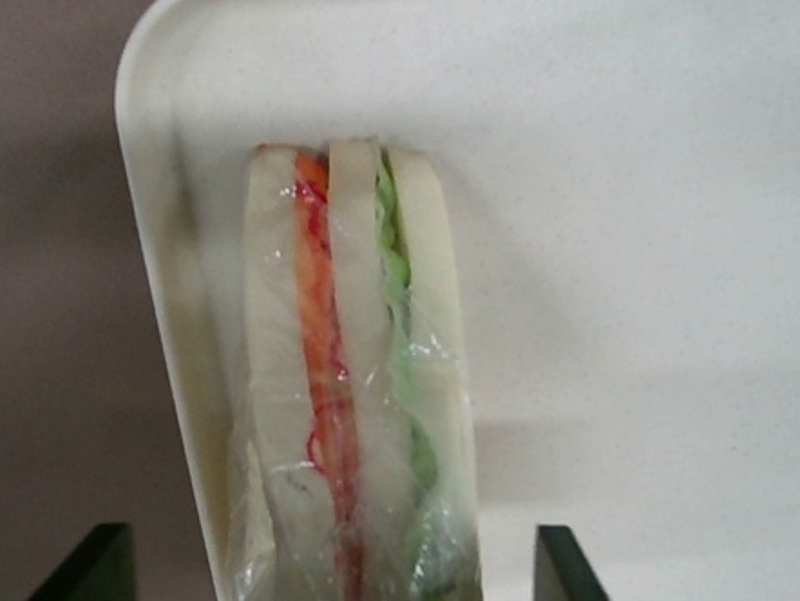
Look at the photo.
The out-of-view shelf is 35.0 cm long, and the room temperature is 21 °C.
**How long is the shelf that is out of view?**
35.0 cm

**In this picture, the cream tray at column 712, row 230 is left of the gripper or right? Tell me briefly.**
Going by the photo, right.

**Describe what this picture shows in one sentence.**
A sandwich with orange-red and green fillings, wrapped in clear plastic, lies on an off-white tray with the dark tips of a gripper visible at the bottom.

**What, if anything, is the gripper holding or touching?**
The gripper does not appear to be holding anything; its fingers are open.

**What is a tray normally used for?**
Carrying or holding items

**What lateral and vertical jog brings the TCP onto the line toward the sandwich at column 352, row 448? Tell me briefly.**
Roughly 0.1 inches to the right and 1.0 inches up.

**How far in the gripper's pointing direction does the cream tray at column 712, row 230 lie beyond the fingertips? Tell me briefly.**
Something like 1.6 inches.

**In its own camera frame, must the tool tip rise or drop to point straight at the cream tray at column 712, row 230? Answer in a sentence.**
Nudge it up.

